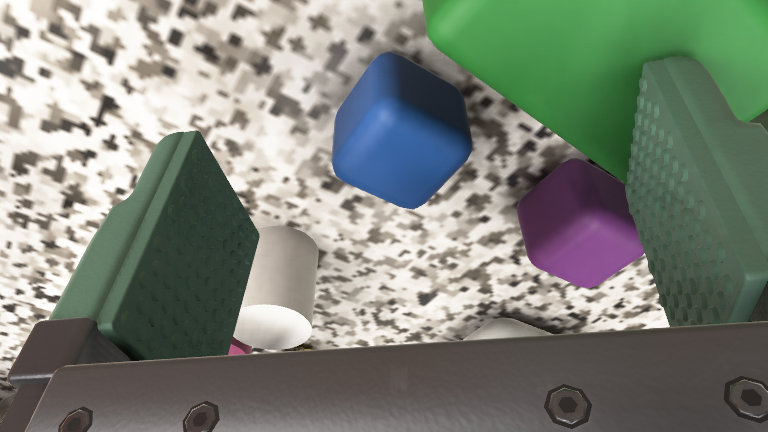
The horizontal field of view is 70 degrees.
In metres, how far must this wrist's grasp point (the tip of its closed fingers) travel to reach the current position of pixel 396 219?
0.069

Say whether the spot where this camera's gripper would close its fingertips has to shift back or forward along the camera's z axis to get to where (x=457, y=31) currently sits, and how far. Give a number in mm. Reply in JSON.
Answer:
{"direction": "back", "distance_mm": 28}

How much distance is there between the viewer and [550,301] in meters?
0.236

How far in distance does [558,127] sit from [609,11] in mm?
27

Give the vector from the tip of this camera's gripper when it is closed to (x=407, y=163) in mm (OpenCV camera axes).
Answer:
(-2, -1, 9)

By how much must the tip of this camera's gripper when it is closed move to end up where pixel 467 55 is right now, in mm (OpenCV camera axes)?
(8, -18, -24)

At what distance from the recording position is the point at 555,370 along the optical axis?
0.062 m

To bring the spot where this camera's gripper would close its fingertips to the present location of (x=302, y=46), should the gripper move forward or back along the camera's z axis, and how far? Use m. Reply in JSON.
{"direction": "forward", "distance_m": 0.018}

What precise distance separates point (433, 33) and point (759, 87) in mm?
68

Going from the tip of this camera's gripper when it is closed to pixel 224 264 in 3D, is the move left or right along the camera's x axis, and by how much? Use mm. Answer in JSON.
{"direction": "left", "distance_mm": 46}

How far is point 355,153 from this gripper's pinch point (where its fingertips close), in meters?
0.017

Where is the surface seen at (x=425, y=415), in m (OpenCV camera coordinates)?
(0.005, 0.022, 0.062)

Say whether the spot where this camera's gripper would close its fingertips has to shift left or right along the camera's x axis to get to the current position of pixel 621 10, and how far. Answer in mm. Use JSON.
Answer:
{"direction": "right", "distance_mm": 35}

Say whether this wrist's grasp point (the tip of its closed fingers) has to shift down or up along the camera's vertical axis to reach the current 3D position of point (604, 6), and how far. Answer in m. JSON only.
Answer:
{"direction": "up", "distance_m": 0.025}

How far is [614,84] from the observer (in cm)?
11.2

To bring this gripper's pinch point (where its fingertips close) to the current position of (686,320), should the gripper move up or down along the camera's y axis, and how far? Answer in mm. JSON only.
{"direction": "down", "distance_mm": 31}

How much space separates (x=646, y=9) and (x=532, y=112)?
0.093 feet

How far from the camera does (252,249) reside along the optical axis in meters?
0.147

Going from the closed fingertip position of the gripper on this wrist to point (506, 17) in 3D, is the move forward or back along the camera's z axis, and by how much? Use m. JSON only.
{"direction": "back", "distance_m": 0.030}

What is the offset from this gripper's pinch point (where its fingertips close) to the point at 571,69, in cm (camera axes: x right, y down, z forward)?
(2.9, -1.6, -2.2)
